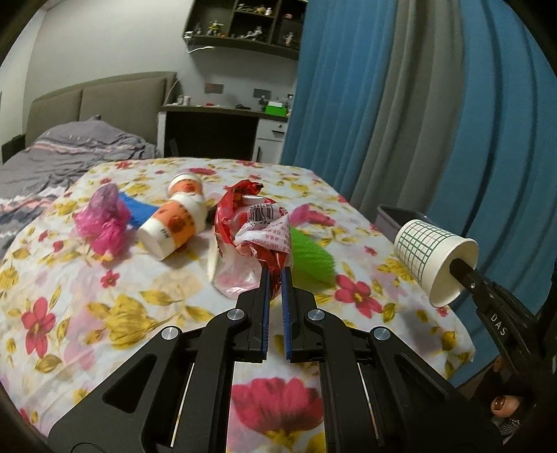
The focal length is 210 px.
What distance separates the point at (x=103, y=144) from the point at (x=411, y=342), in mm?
1813mm

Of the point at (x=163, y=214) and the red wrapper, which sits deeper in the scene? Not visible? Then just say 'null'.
The point at (x=163, y=214)

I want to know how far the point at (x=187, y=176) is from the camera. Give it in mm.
350mm

